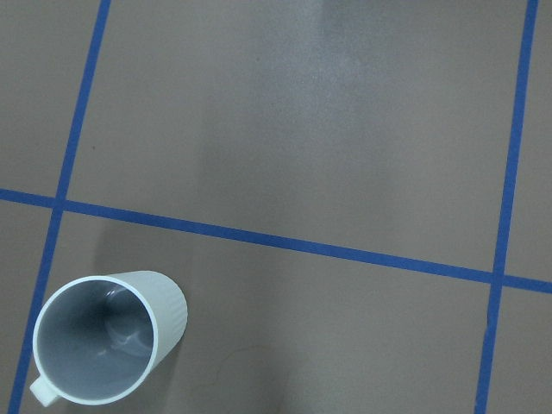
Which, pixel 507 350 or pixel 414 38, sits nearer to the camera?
pixel 507 350

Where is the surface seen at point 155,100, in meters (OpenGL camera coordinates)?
(-0.114, 0.099, -0.374)

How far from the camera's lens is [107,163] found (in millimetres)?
370

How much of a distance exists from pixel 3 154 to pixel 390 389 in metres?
0.41

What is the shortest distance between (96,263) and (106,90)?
0.16 meters

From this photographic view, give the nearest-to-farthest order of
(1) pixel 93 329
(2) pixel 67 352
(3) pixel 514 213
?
(2) pixel 67 352 → (1) pixel 93 329 → (3) pixel 514 213

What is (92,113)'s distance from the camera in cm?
37.4

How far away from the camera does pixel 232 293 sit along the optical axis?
1.171 feet

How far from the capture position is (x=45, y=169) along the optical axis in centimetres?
37.0

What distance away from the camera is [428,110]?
1.203 ft

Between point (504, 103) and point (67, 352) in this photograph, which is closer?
point (67, 352)

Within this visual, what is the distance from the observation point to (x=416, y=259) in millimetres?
356

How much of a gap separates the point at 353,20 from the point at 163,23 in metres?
0.18

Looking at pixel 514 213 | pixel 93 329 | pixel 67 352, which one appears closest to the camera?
pixel 67 352

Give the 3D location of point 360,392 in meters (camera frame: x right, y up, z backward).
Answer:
(0.073, -0.163, -0.347)

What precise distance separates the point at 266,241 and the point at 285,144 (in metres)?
0.09

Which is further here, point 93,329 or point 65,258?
point 65,258

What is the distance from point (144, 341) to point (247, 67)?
0.27 metres

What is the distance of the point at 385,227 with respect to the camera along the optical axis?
35.9 centimetres

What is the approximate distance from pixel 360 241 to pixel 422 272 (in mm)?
61

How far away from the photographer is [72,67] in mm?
378

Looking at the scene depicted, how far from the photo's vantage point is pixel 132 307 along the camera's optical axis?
0.35 m

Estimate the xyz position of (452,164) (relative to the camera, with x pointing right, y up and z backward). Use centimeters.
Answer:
(15.9, 3.8, -36.2)
